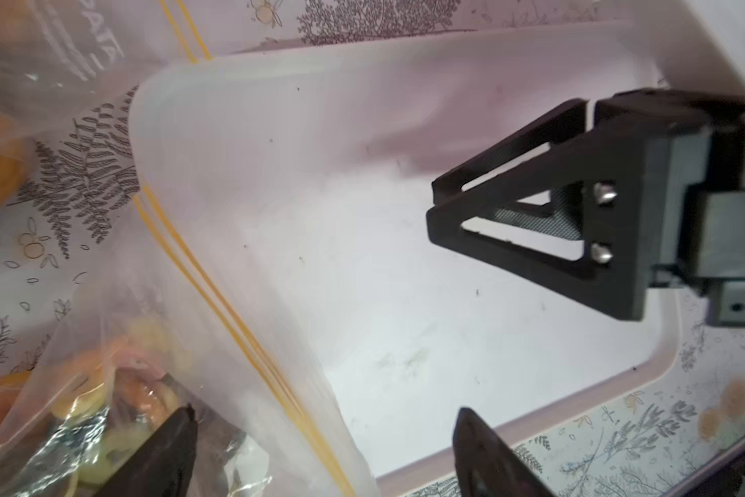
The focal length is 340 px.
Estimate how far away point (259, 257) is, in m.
0.203
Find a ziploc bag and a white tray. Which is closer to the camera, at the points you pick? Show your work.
Ziploc bag: at (154, 346), depth ≈ 18.8 cm
White tray: at (307, 142), depth ≈ 20.9 cm
Depths: 18.8 < 20.9
Closer to the camera: ziploc bag
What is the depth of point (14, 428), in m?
0.142
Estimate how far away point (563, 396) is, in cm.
26.5
